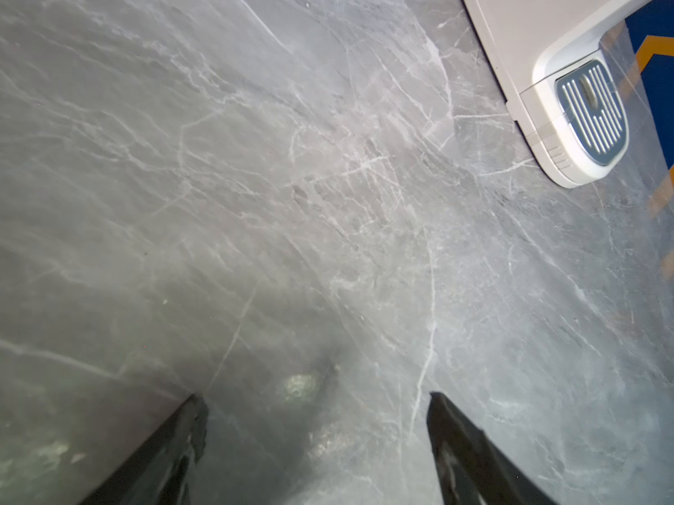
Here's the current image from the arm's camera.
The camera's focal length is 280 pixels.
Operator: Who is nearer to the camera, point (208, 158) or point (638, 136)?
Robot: Point (208, 158)
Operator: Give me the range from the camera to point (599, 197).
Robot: 26.8 centimetres
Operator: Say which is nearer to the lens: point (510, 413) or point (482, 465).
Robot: Point (482, 465)
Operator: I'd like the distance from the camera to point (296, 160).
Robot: 12.9 centimetres
